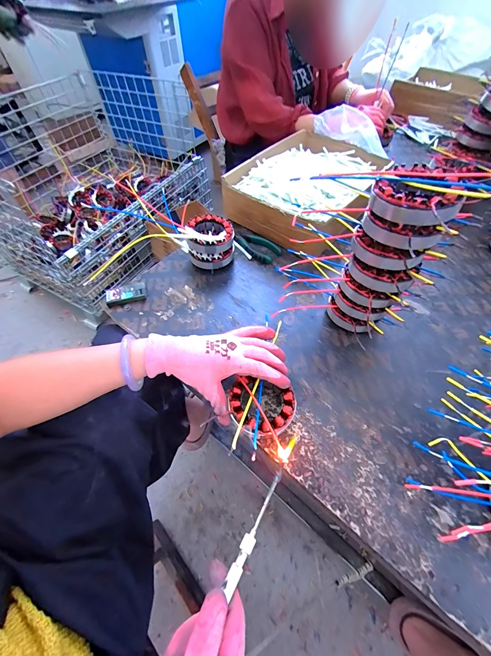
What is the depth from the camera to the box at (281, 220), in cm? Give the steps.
Edges: (228, 172), (347, 231)
True size across the view ~ 29.2 cm
Apparent size = sqrt((347 - 228)**2 + (231 - 172)**2) = 133 px
Focal length ~ 270 px
Distance = focal length * true size / apparent size = 270 * 29.2 / 133 = 59.3 cm
